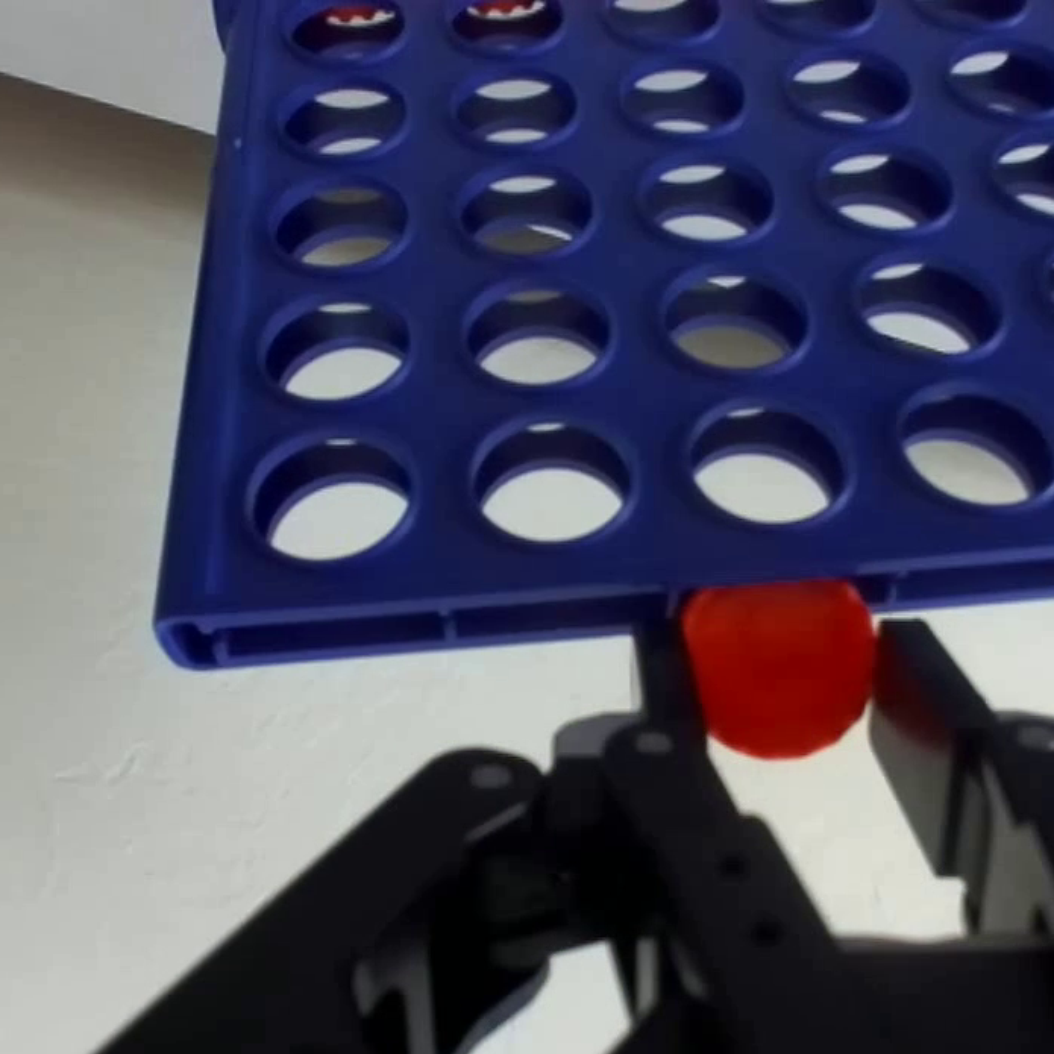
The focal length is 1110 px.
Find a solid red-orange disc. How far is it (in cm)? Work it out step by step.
Position in the image: (780, 639)
Edges: (774, 586), (786, 757)
Size in the image = sqrt((786 - 774)^2 + (757 - 586)^2) = 171 px
Real size: about 2.5 cm
Distance = focal length * real size / size in the image = 1110 * 2.5 / 171 = 16.2 cm
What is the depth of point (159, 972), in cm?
28.4
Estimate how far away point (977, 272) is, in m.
0.199
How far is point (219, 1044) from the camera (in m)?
0.084
